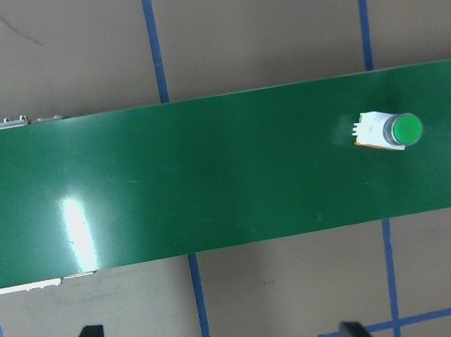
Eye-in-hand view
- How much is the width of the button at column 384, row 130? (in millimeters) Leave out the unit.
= 34
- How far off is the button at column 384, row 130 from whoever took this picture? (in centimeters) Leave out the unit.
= 35.3
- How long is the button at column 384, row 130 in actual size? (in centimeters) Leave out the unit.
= 6.2
